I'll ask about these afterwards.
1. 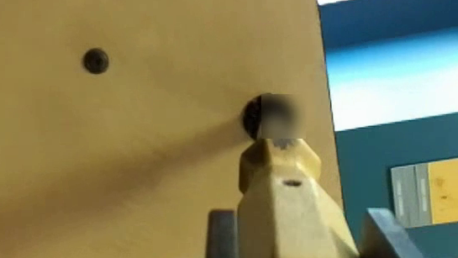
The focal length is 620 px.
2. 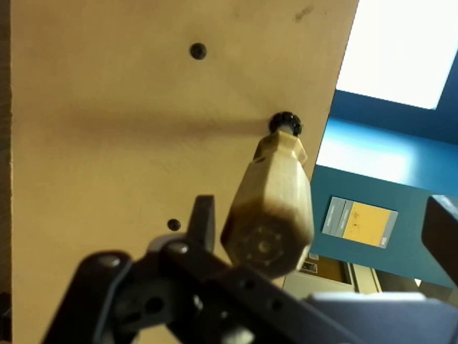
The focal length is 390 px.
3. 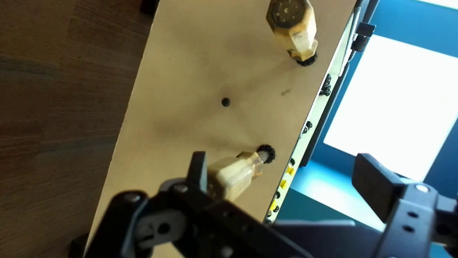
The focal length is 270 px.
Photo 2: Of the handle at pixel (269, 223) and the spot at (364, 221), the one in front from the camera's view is the handle at pixel (269, 223).
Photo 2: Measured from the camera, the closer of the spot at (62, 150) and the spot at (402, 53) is the spot at (62, 150).
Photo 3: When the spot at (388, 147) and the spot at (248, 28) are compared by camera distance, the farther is the spot at (388, 147).
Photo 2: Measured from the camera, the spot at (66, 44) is 1.2ft away.
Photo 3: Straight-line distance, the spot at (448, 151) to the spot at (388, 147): 1.9ft.
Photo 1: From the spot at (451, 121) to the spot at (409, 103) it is 0.7ft.
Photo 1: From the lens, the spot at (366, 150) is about 7.3ft away.
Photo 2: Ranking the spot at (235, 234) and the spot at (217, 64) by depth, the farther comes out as the spot at (217, 64).
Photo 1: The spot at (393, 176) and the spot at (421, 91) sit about 1.4ft from each other.
